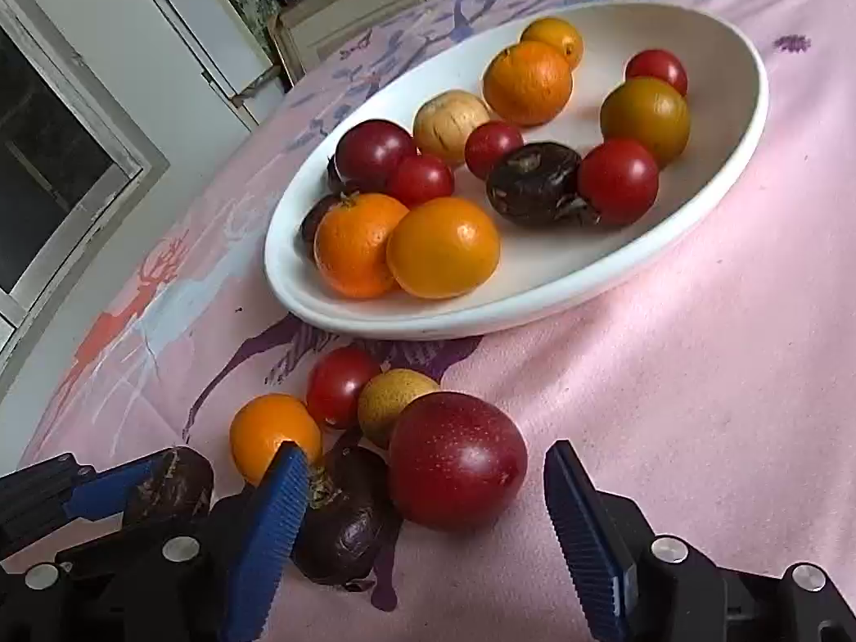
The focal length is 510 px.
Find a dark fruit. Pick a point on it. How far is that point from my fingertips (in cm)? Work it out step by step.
Where the fingertips would meet: pixel (432, 463), depth: about 12.9 cm
Dark fruit: pixel (458, 458), depth: about 11.9 cm
Ahead = object depth - fingertip depth = 11.9 - 12.9 = -1.0 cm
Right of the fingertips: about 0.6 cm
Down from the fingertips: about -0.4 cm
Total distance = sqrt(ahead^2 + right^2 + down^2) = sqrt((-1.0)^2 + 0.6^2 + (-0.4)^2) = 1.2 cm
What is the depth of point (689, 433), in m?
0.123
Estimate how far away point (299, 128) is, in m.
0.483
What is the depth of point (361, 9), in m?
1.188
